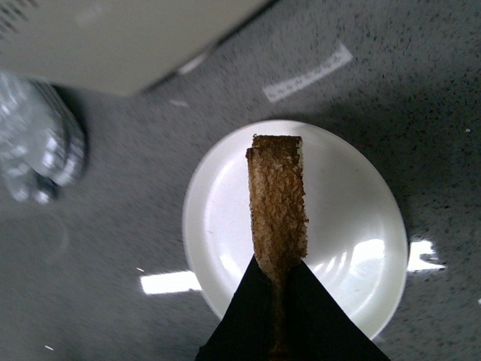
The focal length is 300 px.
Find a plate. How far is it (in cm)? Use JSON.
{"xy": [356, 257], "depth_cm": 20.8}
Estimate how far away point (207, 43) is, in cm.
25.3
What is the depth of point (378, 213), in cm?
20.2
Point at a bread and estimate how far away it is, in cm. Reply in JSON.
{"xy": [274, 162], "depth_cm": 8.6}
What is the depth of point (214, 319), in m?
0.298
